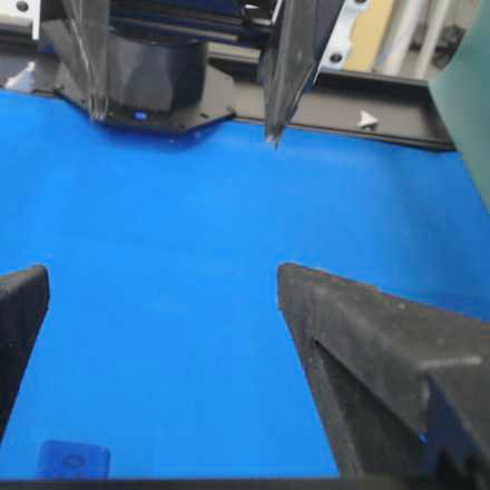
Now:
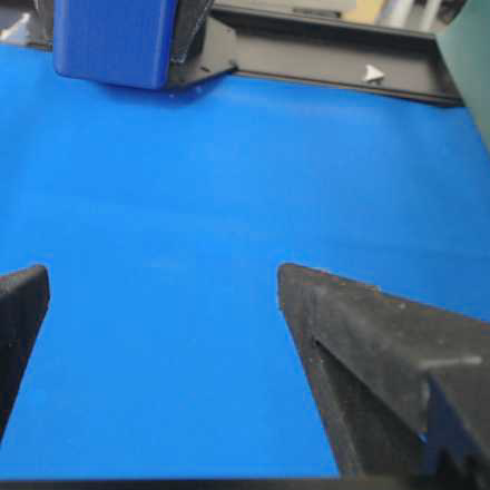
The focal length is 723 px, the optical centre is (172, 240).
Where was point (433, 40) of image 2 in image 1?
[425, 87]
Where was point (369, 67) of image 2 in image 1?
[363, 113]
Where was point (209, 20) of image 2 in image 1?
[208, 68]
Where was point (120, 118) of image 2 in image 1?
[122, 163]
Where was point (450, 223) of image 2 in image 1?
[444, 264]
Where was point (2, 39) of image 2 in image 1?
[8, 86]
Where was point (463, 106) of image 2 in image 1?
[455, 150]
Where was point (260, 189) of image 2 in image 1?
[257, 232]
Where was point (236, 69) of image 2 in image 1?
[234, 115]
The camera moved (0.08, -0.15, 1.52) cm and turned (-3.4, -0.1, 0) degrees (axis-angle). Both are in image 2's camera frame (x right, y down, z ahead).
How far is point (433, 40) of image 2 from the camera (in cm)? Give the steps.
Match in image 1: (425, 87)
Lens distortion: small
With the camera's turn undone = (425, 87) rotated by (3.4, 0.1, 0) degrees = (430, 41)
Parallax in x = 430 − 433 = -3 px, too small to triangulate
Depth ≈ 86.0 cm
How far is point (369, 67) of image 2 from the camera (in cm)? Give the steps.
Match in image 1: (363, 113)
Lens distortion: small
With the camera's turn undone = (363, 113) rotated by (3.4, 0.1, 0) degrees = (367, 68)
Parallax in x = 367 − 369 = -2 px, too small to triangulate
Depth ≈ 79.7 cm
